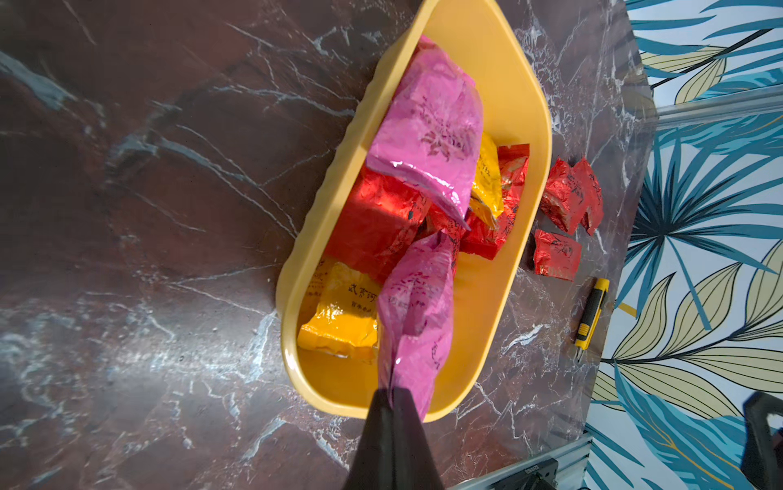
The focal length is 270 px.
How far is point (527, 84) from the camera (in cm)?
20.9
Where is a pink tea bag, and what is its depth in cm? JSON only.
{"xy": [425, 147], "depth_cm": 12.0}
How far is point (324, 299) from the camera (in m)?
0.155
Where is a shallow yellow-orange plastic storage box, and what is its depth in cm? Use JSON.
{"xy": [469, 27], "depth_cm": 18.3}
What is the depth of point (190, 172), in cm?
14.6
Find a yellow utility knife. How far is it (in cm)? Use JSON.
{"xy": [588, 322], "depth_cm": 49.4}
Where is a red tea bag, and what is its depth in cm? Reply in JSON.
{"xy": [558, 250], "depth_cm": 36.3}
